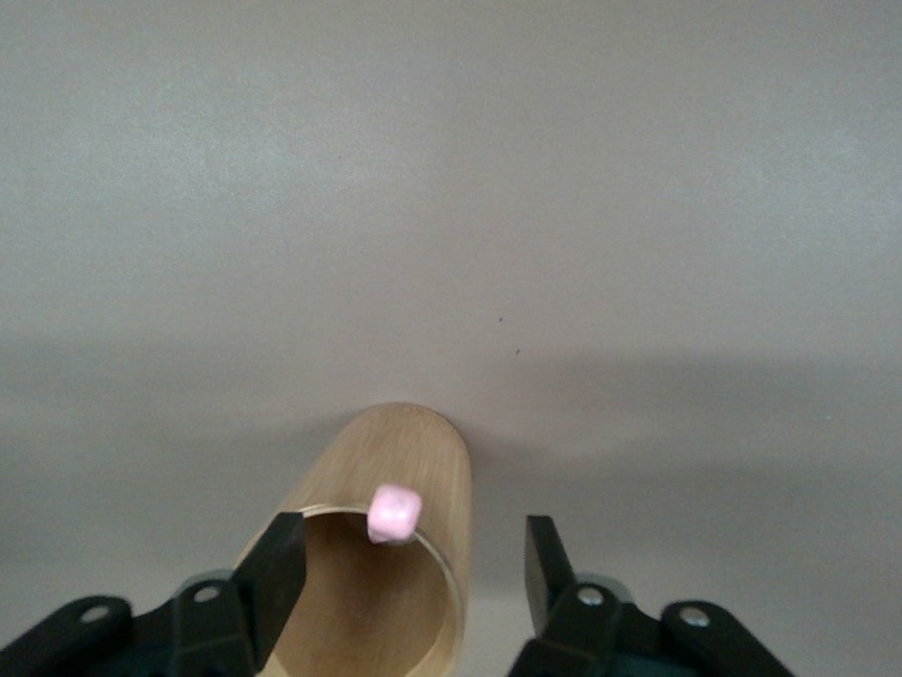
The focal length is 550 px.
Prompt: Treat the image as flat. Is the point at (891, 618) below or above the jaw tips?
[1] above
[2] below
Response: 2

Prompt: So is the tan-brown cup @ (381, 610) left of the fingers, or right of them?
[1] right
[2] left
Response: 2

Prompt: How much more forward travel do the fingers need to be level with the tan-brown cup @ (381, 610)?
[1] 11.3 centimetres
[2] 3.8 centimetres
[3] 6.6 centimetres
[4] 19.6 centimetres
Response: 3

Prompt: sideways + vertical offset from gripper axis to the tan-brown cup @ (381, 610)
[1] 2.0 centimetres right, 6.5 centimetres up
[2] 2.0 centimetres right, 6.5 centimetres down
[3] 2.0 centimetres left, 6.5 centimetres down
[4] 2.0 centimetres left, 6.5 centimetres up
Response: 3

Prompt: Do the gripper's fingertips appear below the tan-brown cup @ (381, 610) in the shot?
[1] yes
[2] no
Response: 2

